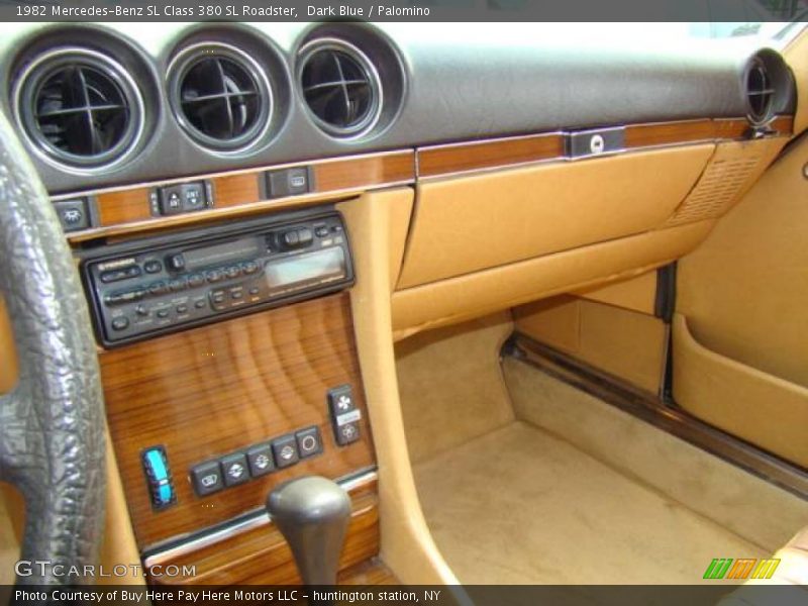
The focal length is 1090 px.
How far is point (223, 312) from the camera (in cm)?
80.4
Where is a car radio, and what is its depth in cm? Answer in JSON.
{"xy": [213, 274], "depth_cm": 79.8}
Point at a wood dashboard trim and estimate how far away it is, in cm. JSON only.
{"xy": [381, 171], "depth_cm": 84.8}
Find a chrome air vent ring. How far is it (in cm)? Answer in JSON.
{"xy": [79, 109], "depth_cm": 72.2}
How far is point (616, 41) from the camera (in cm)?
98.2
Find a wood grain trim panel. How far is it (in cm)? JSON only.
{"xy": [556, 143], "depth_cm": 95.3}
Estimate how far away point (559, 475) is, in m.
1.354
